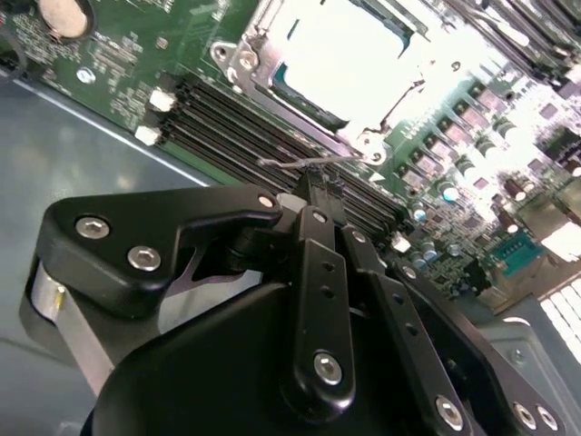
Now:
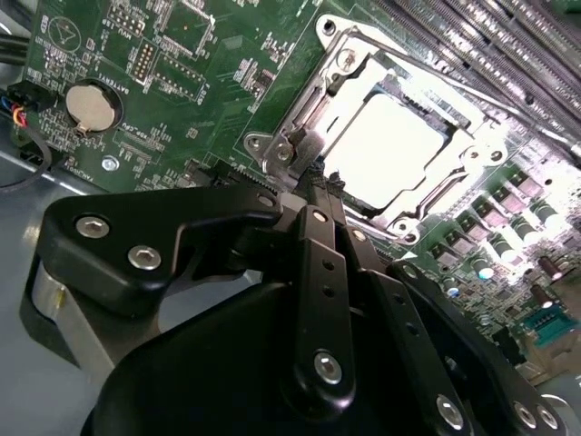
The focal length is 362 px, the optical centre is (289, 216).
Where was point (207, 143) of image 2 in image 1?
[177, 54]
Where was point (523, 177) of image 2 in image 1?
[482, 89]
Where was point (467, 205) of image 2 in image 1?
[429, 121]
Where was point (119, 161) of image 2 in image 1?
[94, 73]
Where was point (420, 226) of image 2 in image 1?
[385, 145]
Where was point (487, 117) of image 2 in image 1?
[444, 23]
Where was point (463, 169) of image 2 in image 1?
[423, 81]
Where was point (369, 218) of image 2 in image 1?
[334, 133]
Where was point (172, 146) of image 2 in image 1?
[143, 57]
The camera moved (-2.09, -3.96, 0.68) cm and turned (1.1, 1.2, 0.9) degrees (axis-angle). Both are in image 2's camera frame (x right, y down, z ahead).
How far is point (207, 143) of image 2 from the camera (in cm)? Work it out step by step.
Same point in image 1: (177, 54)
Lens distortion: small
Without the rotation = (177, 54) rotated by (-1.1, -1.2, -0.9) degrees = (167, 63)
Parallax in y = 63 - 143 = -80 px
Pixels from centre = 63 - 216 = -153 px
Depth = (focal length * move down - pixels from centre * move ahead) / parallax = (362 * (-3.96) - (-153) * 0.68) / (-80) = (-1433.52 - (-104.04)) / (-80) = -1329.48 / (-80) = 16.6 cm
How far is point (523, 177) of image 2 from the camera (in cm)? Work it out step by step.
Same point in image 1: (482, 89)
Lens distortion: small
Without the rotation = (482, 89) rotated by (-1.1, -1.2, -0.9) degrees = (469, 95)
Parallax in y = 95 - 177 = -82 px
Pixels from centre = 95 - 216 = -121 px
Depth = (focal length * move down - pixels from centre * move ahead) / parallax = (362 * (-3.96) - (-121) * 0.68) / (-82) = (-1433.52 - (-82.28)) / (-82) = -1351.24 / (-82) = 16.5 cm
